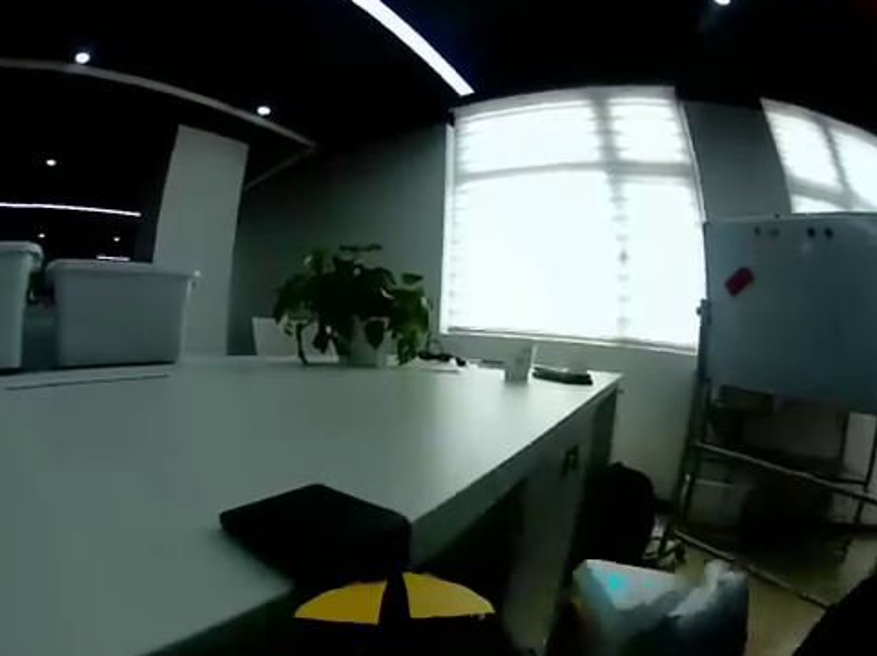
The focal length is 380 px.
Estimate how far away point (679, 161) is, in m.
1.588
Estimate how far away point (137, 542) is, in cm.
10.7
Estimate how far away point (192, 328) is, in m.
3.112
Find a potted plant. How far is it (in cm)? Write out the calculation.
Position in the image: (349, 301)
Edges: (276, 305), (429, 305)
Size in pixels = 429 − 276 = 153 px
Physical size ≈ 40.6 cm
Depth = focal length × physical size / size in pixels = 380 × 40.6 / 153 = 100.8 cm
